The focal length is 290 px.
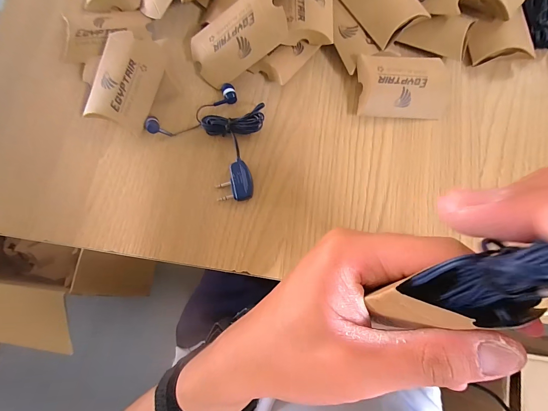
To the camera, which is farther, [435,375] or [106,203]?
[106,203]

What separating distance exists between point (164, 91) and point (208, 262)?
0.167 metres

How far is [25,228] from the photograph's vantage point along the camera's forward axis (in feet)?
0.846

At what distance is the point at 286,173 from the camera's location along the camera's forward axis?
26.7cm

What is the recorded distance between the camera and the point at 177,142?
27.5 cm

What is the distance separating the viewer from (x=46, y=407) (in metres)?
1.149

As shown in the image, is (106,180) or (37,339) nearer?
(106,180)

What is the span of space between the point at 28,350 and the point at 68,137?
114.0 centimetres

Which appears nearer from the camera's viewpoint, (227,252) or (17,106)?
(227,252)

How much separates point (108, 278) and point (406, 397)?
666 millimetres

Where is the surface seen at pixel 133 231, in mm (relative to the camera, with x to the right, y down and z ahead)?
(-125, 23, 256)

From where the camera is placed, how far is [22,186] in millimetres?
262

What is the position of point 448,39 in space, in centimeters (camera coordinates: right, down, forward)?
(16.9, -16.1, 27.9)

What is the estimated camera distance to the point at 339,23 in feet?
0.906

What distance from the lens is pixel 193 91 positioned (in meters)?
0.284

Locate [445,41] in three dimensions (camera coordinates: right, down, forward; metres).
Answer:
(0.167, -0.159, 0.279)

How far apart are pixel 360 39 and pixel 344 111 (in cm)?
7.0

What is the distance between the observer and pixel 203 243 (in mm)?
252

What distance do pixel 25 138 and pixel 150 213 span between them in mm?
142

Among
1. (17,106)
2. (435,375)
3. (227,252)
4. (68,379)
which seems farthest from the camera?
(68,379)

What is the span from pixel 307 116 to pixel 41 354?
4.415 feet

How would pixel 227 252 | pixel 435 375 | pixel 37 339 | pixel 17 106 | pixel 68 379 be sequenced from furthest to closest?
1. pixel 68 379
2. pixel 37 339
3. pixel 17 106
4. pixel 227 252
5. pixel 435 375

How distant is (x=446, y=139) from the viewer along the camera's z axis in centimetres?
27.0
